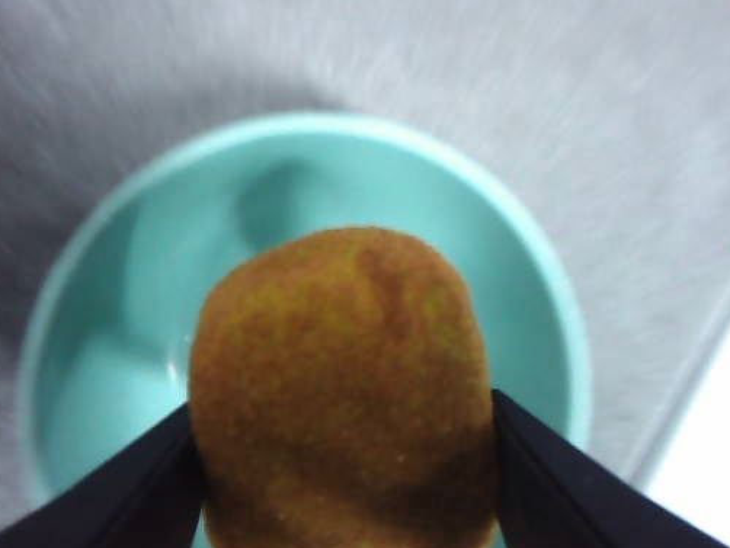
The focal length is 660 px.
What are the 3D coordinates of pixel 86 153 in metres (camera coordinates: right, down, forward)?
(-0.079, -0.034, 0.186)

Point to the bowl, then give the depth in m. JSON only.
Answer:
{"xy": [92, 384], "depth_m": 0.159}

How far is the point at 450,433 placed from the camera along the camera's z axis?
0.337 feet

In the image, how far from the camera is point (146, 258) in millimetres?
168

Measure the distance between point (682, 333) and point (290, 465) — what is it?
173mm

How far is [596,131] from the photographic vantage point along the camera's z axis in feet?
0.725

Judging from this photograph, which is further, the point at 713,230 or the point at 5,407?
the point at 713,230

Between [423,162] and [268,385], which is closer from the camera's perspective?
[268,385]

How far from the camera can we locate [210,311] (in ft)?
0.352

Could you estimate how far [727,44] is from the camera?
233 mm

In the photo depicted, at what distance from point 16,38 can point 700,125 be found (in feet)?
0.717

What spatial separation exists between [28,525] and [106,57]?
146 mm

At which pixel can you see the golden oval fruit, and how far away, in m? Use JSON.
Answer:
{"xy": [339, 404], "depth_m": 0.100}

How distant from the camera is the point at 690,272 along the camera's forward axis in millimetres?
227

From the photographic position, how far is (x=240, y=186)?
0.175 meters

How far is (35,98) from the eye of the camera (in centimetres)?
18.3

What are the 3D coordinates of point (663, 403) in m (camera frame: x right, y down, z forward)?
(0.099, 0.043, 0.225)

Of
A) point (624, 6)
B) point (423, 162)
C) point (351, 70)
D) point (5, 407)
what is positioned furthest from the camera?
point (624, 6)

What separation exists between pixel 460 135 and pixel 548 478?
0.457 ft
